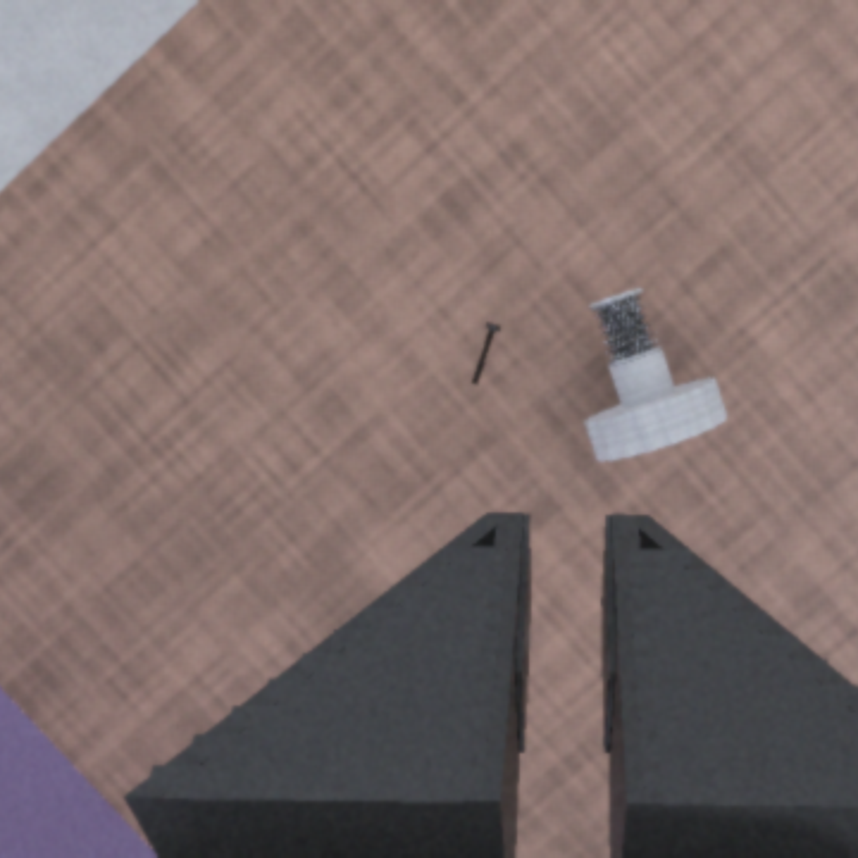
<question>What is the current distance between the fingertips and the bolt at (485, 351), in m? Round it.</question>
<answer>0.25 metres</answer>
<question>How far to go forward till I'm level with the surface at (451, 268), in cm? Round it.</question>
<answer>23 centimetres</answer>
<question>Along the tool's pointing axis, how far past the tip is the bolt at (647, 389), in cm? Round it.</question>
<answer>18 centimetres</answer>
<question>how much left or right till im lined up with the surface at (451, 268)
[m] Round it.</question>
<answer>0.05 metres to the left</answer>
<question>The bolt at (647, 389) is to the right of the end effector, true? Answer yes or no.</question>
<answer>yes</answer>
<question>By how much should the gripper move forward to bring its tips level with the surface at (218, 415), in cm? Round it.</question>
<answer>20 centimetres</answer>
